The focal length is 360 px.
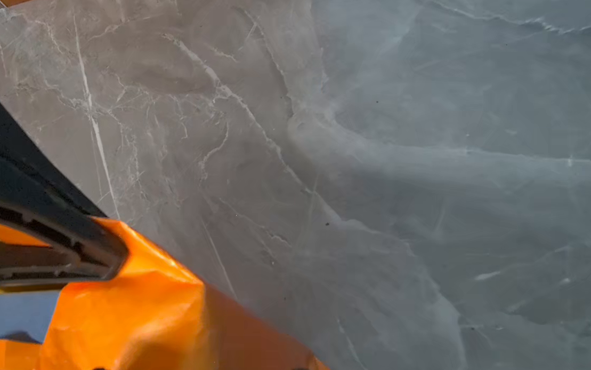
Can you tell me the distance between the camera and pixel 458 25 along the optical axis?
0.27m

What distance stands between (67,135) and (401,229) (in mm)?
330

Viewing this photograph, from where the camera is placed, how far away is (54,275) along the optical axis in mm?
94

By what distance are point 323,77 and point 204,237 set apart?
14.1cm

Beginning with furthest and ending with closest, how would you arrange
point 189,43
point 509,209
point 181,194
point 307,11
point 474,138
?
point 189,43, point 307,11, point 181,194, point 474,138, point 509,209

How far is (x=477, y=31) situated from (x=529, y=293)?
15.2 centimetres

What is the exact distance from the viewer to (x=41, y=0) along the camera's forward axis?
1.652 feet

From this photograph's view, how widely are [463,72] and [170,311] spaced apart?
229 millimetres

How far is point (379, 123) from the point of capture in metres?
0.25

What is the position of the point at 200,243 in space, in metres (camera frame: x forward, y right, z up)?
(0.246, -0.068, -0.039)

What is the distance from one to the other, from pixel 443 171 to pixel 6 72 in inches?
22.29

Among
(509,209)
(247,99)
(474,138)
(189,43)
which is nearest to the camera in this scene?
(509,209)

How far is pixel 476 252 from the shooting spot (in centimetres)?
20.9

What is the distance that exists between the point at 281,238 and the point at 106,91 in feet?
0.85

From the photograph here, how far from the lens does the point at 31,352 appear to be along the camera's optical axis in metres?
0.10

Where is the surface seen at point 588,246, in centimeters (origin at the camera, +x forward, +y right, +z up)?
(20.1, 12.4, -2.5)

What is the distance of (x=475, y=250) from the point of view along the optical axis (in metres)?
0.21

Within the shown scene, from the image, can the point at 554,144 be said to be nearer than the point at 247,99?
Yes

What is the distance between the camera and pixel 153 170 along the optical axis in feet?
0.94

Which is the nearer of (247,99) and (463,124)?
(463,124)

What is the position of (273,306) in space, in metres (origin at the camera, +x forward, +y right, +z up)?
(0.217, -0.015, -0.067)

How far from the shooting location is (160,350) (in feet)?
0.28

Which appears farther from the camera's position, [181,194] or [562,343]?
[181,194]
